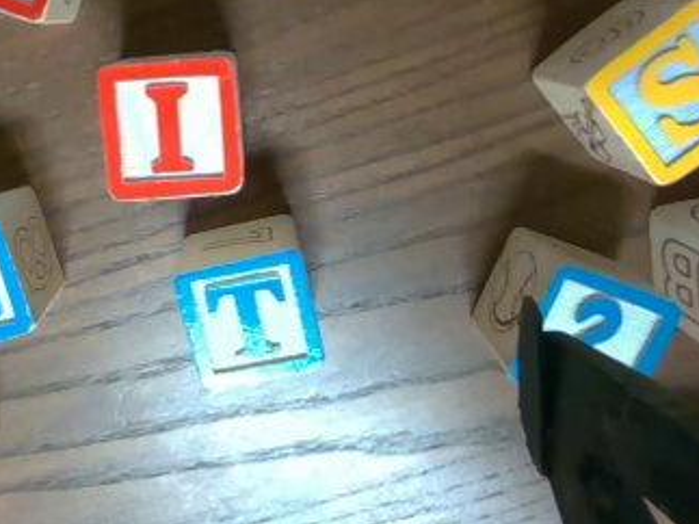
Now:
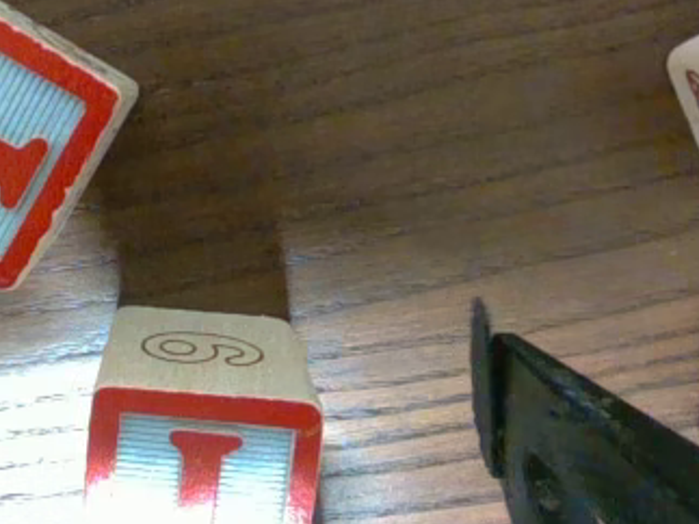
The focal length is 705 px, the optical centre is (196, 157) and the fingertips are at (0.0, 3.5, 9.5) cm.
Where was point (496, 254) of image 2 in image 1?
out of view
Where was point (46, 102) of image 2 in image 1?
out of view
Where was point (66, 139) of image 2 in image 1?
out of view
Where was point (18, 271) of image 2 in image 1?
[42, 8]
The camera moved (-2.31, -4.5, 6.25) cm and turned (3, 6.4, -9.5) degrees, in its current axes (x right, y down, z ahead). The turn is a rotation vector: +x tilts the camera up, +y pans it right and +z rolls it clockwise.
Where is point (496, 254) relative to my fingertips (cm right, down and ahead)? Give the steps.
Same point in image 1: out of view, so can't triangulate
Depth by eye ≈ 11.9 cm
Right of the camera = (x - centre x) * depth / focal length = (496 - 196) * 11.9 / 705 = 5.1 cm
Down from the camera = (y - centre y) * depth / focal length = (254 - 157) * 11.9 / 705 = 1.6 cm
Offset = (right, down, depth) - fingertips = (5.1, 1.6, 11.9) - (0.0, 3.5, 9.5) = (5.1, -1.9, 2.4) cm
Would the fingertips close on that exact spot? no
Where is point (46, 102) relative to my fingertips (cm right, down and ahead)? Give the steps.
Same point in image 1: out of view, so can't triangulate
Depth by eye ≈ 8.5 cm
Right of the camera = (x - centre x) * depth / focal length = (46 - 196) * 8.5 / 705 = -1.8 cm
Down from the camera = (y - centre y) * depth / focal length = (102 - 157) * 8.5 / 705 = -0.7 cm
Offset = (right, down, depth) - fingertips = (-1.8, -0.7, 8.5) - (0.0, 3.5, 9.5) = (-1.8, -4.2, -1.0) cm
Would the fingertips close on that exact spot? no
